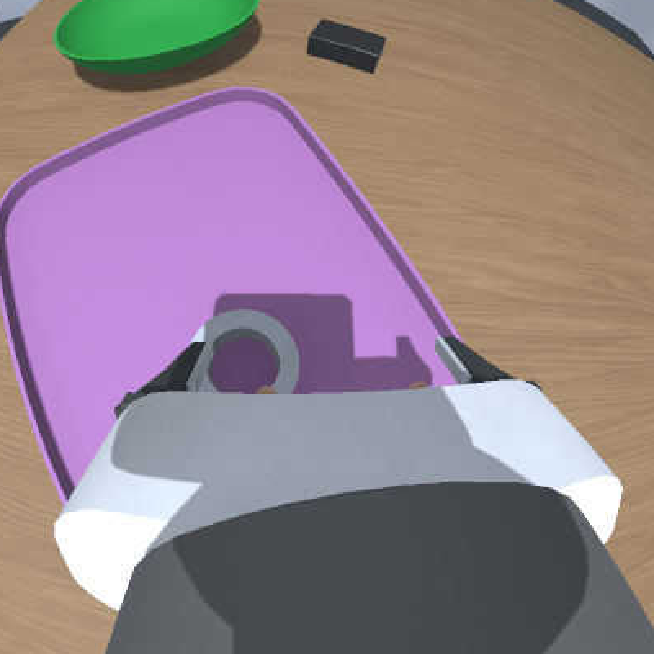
The bowl seen at x=156, y=20 — depth, in centimeters?
=> 24.2
please estimate depth for the block seen at x=345, y=44
Use centimeters.
=> 23.9
How much distance separates the camera from pixel x=113, y=105, in centimeters?
=> 21.2
Of the tray seen at x=195, y=252 and pixel x=218, y=71, which has the smaller depth?
=> tray seen at x=195, y=252
Is pixel x=308, y=249 or is pixel x=111, y=350 the farther one from the camera?
=> pixel x=308, y=249
